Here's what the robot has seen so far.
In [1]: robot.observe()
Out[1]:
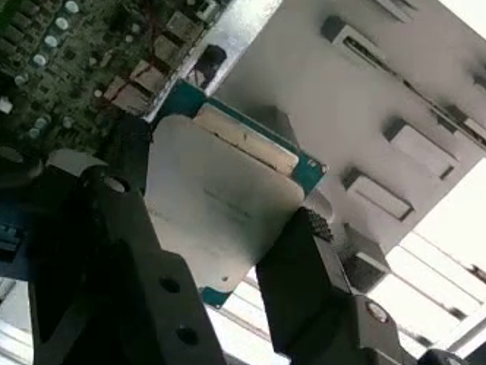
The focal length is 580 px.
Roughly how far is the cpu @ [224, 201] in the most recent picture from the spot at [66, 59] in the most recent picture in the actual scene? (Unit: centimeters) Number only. 27.3
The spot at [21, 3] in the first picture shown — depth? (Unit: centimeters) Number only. 35.9
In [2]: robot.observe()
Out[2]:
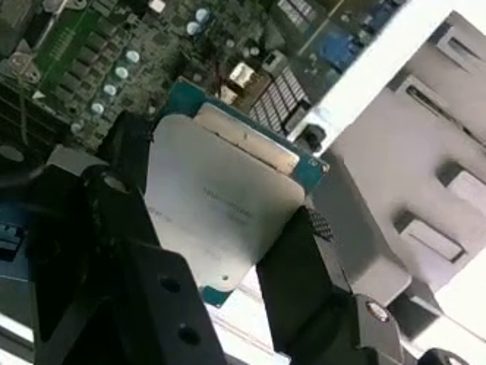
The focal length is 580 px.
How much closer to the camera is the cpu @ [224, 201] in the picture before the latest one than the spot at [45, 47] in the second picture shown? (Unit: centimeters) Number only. 20.7
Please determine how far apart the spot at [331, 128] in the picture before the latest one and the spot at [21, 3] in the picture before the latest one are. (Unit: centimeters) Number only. 22.9
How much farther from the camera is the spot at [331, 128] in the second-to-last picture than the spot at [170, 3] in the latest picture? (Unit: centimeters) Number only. 8.1
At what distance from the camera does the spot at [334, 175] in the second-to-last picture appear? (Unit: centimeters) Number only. 45.2
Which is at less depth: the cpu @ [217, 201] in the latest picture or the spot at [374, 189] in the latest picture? cpu @ [217, 201] in the latest picture
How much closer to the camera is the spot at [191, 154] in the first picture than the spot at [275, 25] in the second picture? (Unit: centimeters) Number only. 21.0
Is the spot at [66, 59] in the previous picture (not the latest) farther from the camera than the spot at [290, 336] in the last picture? Yes
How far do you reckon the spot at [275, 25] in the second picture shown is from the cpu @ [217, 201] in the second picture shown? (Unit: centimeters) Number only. 22.7
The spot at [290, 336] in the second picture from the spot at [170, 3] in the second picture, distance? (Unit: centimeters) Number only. 26.8
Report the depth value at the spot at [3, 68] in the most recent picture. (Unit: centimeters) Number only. 35.8
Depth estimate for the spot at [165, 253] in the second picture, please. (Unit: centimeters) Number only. 9.5
